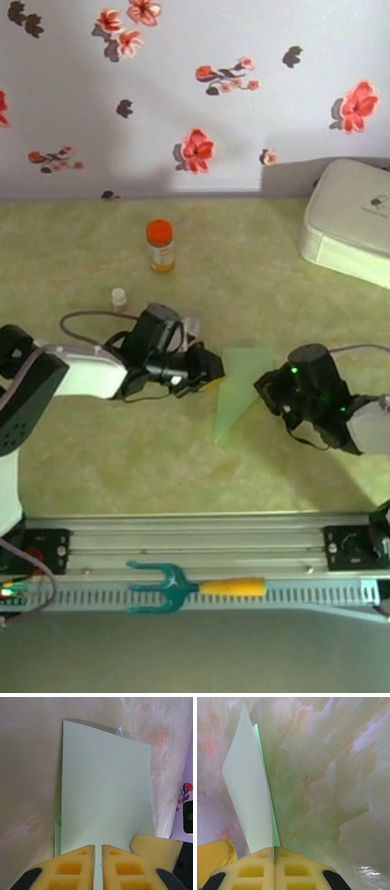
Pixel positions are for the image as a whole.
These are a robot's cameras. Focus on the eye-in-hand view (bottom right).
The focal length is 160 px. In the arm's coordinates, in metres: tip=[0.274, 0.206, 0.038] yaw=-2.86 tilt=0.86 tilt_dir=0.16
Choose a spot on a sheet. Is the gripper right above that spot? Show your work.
Sheet: at (248, 789)
Spot straight below the gripper: (302, 837)
Error right in the picture ≈ -0.061 m
Error up in the picture ≈ 0.022 m
Picture right, in the arm's axes = (cos(yaw), sin(yaw)) = (cos(-2.86), sin(-2.86)) = (-0.961, -0.278)
Picture up, in the arm's axes = (-sin(yaw), cos(yaw)) = (0.278, -0.961)
Move = error right * picture right + error up * picture up = -0.061 * (-0.961, -0.278) + 0.022 * (0.278, -0.961) = (0.065, -0.004) m
Target = tip + move = (0.274, 0.206) + (0.065, -0.004) = (0.339, 0.202) m
Length of the move = sqrt(0.065^2 + (-0.004)^2) = 0.065 m
Lined up (within 0.02 m)? 0.065 >= 0.02, so no
